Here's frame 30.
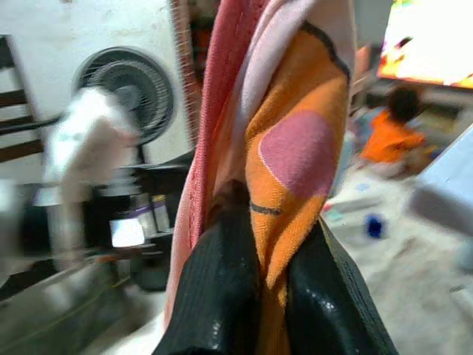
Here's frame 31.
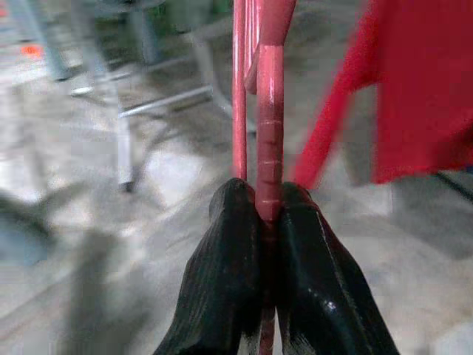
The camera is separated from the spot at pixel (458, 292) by 0.811 m.
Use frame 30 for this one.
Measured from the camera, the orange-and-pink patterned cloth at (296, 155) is 0.063 m away.
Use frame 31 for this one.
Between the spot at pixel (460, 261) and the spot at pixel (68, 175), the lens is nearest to the spot at pixel (460, 261).
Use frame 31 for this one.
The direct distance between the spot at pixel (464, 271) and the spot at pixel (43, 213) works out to 1.241 m.
